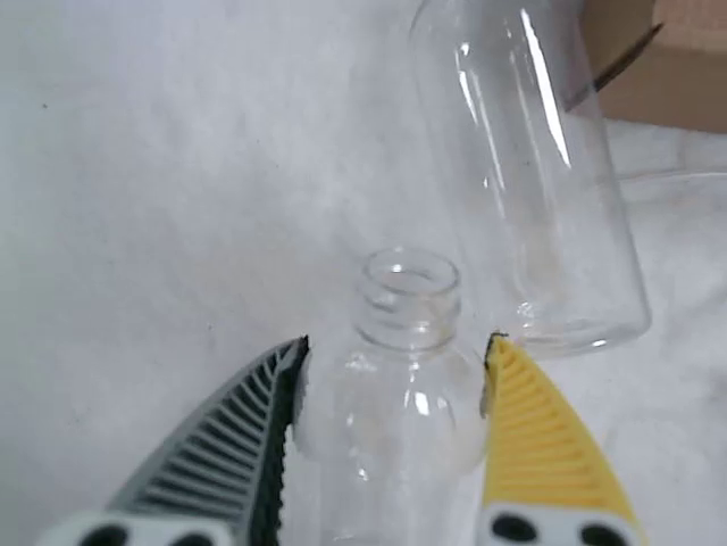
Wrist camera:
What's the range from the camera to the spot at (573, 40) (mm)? 153 millimetres
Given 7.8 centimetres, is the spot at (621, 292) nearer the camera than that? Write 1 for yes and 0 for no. 0
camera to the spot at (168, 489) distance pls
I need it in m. 0.082 metres
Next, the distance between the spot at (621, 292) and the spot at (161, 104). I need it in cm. 15.3 centimetres
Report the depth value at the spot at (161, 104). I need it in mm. 163 millimetres
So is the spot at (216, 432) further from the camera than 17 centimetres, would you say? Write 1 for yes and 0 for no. 0
